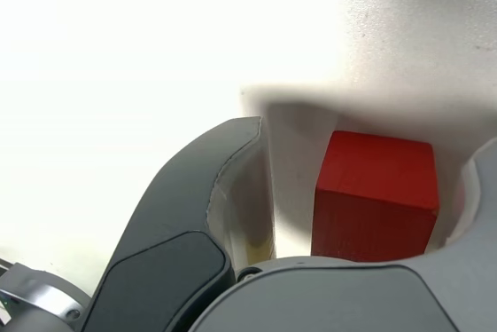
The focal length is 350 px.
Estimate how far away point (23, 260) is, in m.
0.352
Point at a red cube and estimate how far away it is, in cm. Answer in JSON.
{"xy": [376, 198], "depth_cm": 11.2}
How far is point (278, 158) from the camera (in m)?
0.167
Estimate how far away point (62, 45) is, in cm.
17.3
